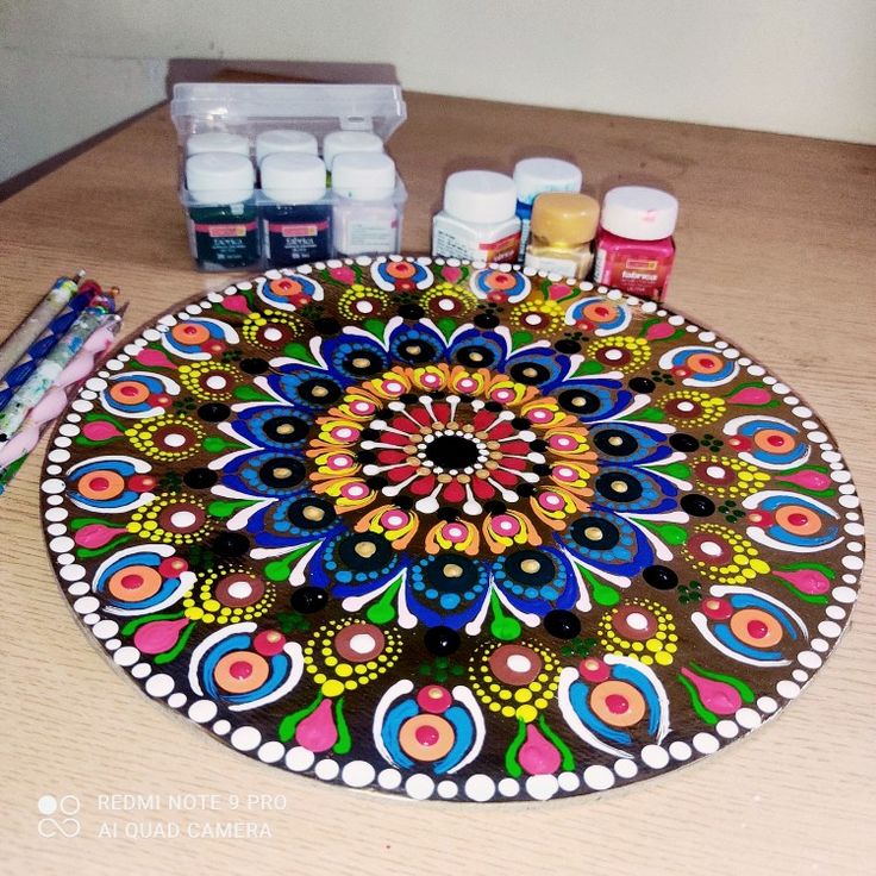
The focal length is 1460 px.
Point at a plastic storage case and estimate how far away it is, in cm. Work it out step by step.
Location: (273, 116)
Endpoints: (180, 175), (401, 97)
Size in the image = √((401 - 180)² + (175 - 97)²) = 234 px
True size ≈ 11.2 cm
Distance = focal length · true size / size in the image = 1460 · 11.2 / 234 = 69.9 cm
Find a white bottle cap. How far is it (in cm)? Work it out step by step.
Location: (480, 196)
Endpoints: (444, 193), (515, 200)
Size in the image = √((515 - 444)² + (200 - 193)²) = 71 px
True size ≈ 3.1 cm
Distance = focal length · true size / size in the image = 1460 · 3.1 / 71 = 63.7 cm
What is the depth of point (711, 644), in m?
0.499
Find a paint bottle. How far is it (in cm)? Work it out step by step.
Location: (221, 211)
Endpoints: (216, 152), (227, 268)
Size in the image = √((227 - 216)² + (268 - 152)²) = 117 px
True size ≈ 5.2 cm
Distance = focal length · true size / size in the image = 1460 · 5.2 / 117 = 64.9 cm
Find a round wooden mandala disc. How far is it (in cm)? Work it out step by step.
Location: (452, 526)
Endpoints: (42, 485), (857, 568)
Size in the image = √((857 - 42)² + (568 - 485)²) = 819 px
True size ≈ 29.7 cm
Distance = focal length · true size / size in the image = 1460 · 29.7 / 819 = 52.9 cm
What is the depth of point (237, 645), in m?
0.489
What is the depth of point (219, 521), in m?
0.527
